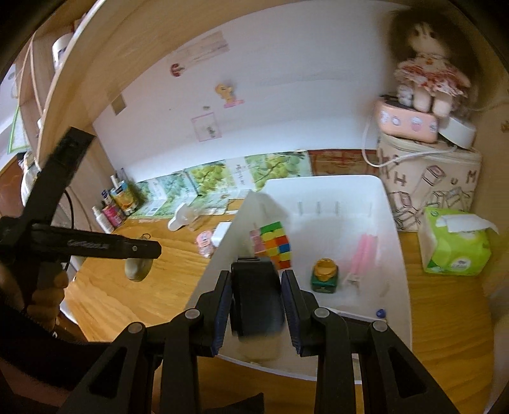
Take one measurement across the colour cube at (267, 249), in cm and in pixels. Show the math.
True size ≈ 5.2 cm
Edges: (255, 253), (288, 243)
Size in the image = √((288 − 255)² + (253 − 243)²) = 34 px
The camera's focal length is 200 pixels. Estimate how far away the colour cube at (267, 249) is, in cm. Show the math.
Depth = focal length × true size ÷ size in the image = 200 × 5.2 ÷ 34 = 30.6 cm
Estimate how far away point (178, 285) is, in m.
0.35
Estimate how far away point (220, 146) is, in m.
0.47
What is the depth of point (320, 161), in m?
0.41
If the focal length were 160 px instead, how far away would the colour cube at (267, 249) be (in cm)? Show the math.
Depth = focal length × true size ÷ size in the image = 160 × 5.2 ÷ 34 = 24.5 cm
